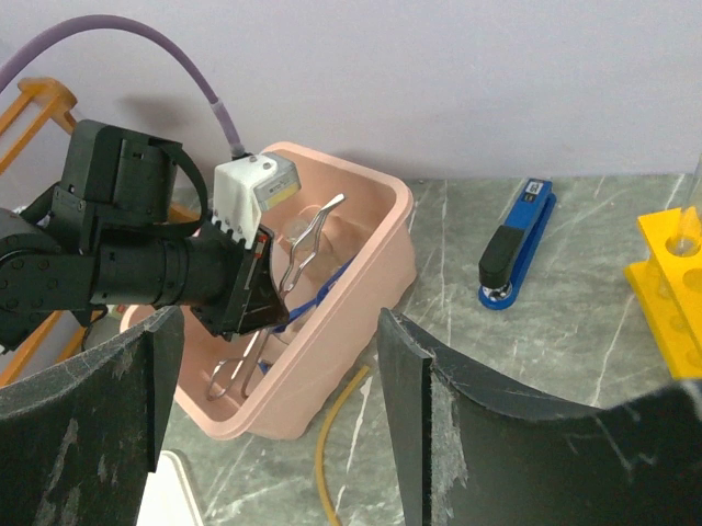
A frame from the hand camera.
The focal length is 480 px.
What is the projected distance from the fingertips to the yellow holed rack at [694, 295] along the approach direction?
About 12 centimeters.
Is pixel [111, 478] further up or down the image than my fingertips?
Pixel [111, 478] is further down in the image.
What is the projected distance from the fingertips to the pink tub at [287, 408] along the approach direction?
About 10 centimeters.
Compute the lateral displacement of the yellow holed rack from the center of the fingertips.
Close to 30 centimeters to the right.
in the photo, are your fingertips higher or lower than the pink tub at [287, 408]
In the photo, the fingertips appear higher than the pink tub at [287, 408].
